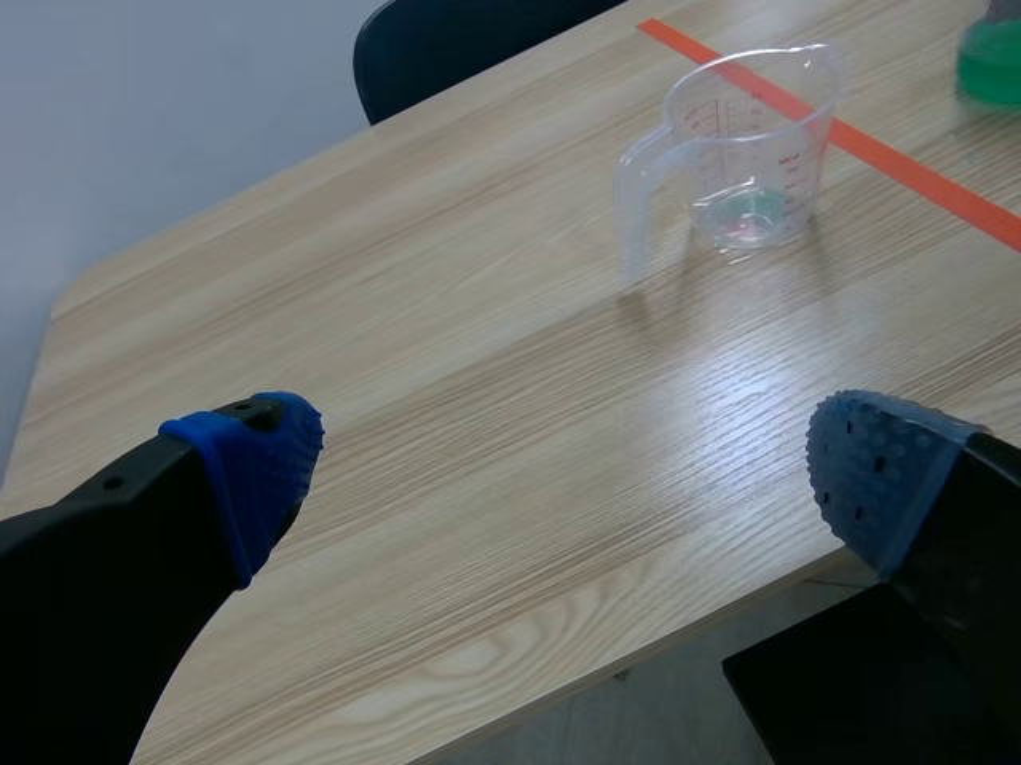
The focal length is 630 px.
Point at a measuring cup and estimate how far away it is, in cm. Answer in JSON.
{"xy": [745, 120], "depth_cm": 38.7}
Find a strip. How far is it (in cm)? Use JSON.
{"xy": [959, 200], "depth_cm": 36.0}
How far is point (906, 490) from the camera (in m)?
0.087
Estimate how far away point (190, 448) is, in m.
0.081
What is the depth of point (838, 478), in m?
0.102
